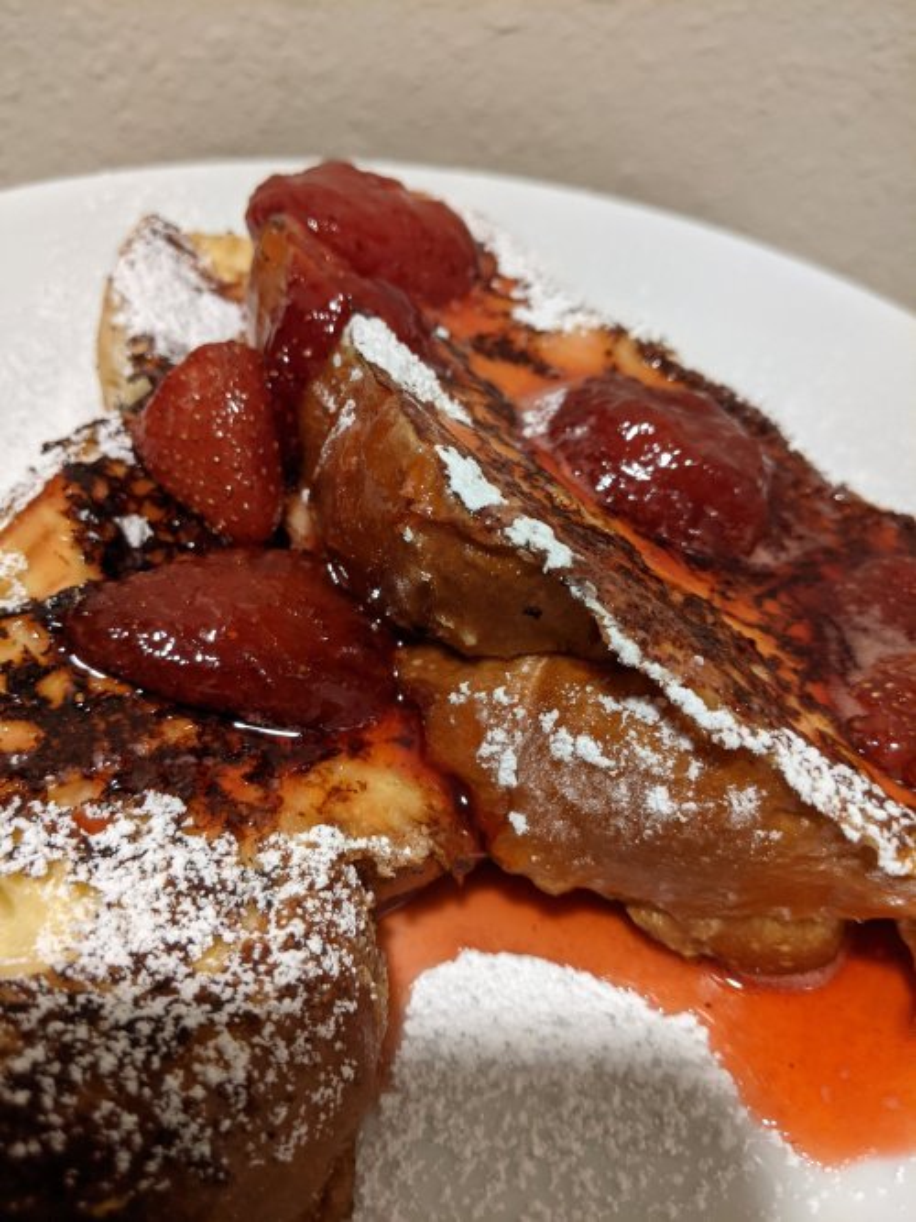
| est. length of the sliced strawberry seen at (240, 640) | 0.033 m |
